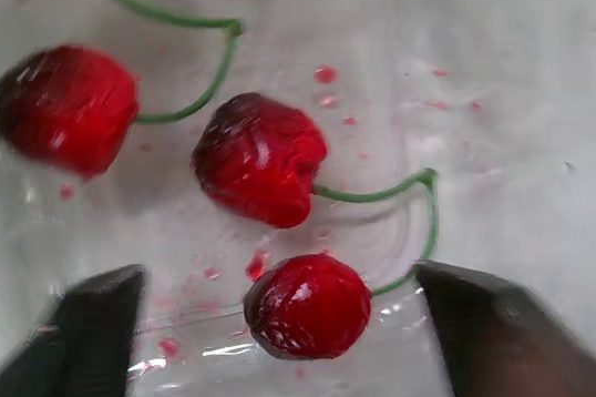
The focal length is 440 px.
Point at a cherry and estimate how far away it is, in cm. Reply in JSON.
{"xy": [306, 304], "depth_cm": 9.9}
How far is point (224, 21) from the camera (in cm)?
11.1
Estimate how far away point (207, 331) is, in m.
0.123
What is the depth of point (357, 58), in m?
0.115
